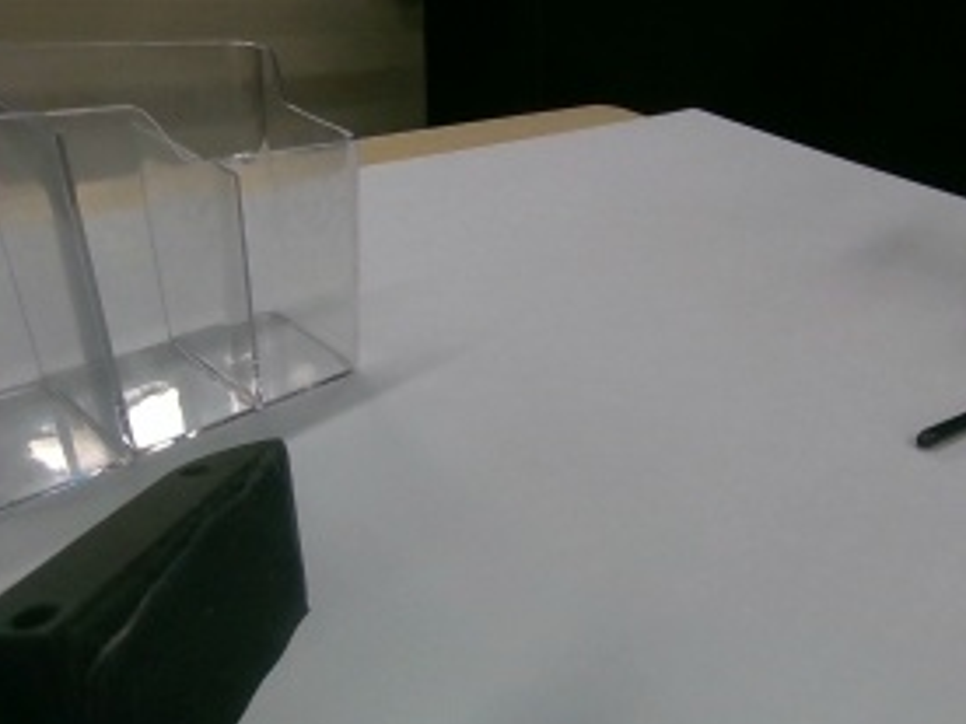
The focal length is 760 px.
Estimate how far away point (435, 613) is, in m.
0.201
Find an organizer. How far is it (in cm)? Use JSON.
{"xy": [162, 197], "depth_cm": 19.4}
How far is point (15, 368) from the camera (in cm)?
18.6
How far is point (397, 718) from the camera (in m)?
0.175
